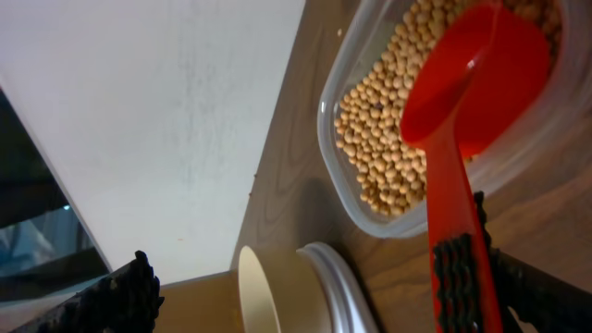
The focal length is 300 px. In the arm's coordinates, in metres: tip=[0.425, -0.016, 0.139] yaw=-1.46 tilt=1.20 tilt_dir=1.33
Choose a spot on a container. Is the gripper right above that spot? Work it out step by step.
Container: at (344, 176)
Where the gripper would land: (564, 224)
Error right in the image ≈ -0.098 m
Error up in the image ≈ 0.015 m
Image right, in the arm's axes = (cos(yaw), sin(yaw)) = (cos(-1.46), sin(-1.46)) = (0.111, -0.994)
Image up, in the arm's axes = (-sin(yaw), cos(yaw)) = (0.994, 0.111)
Move = error right · image right + error up · image up = -0.098 · (0.111, -0.994) + 0.015 · (0.994, 0.111) = (0.004, 0.099) m
Target = tip + move = (0.425, -0.016) + (0.004, 0.099) = (0.429, 0.083) m
Length of the move = √(0.004² + 0.099²) = 0.099 m
Lined up (within 0.02 m)? 0.099 ≥ 0.02, so no
